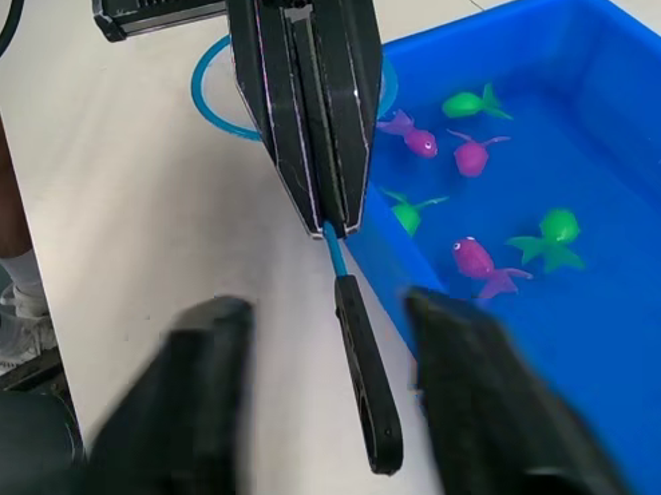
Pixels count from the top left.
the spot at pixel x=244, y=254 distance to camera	310 millimetres.
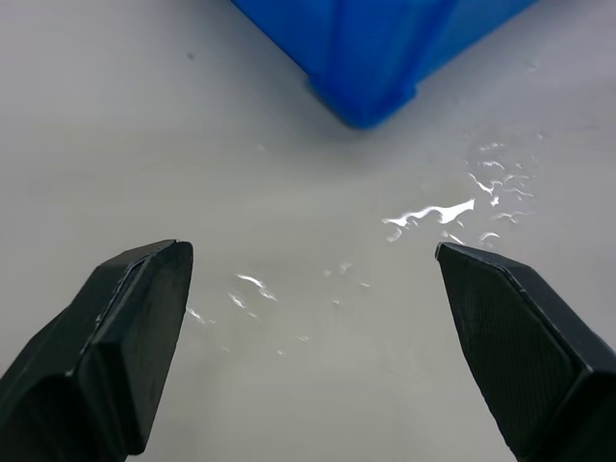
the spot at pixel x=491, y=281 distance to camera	74 millimetres.
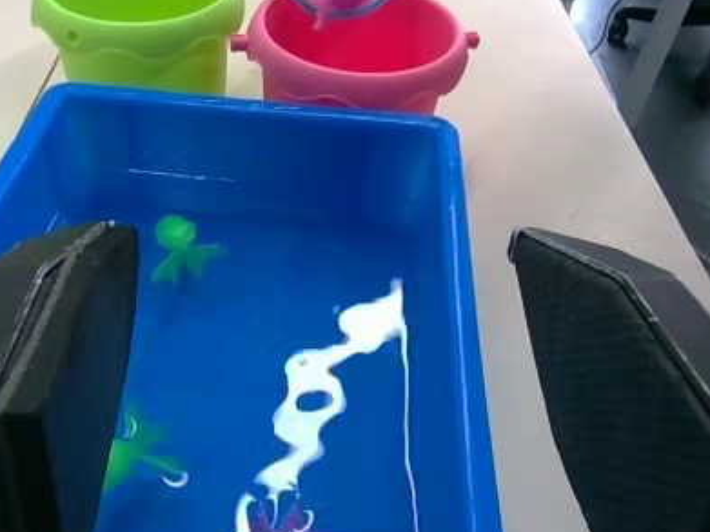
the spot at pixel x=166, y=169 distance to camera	361 millimetres.
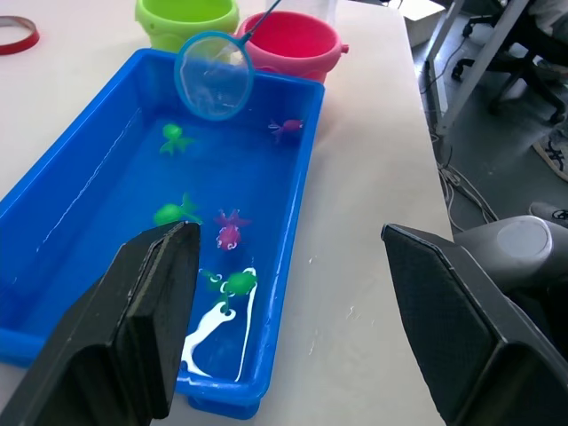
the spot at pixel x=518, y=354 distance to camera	55 millimetres.
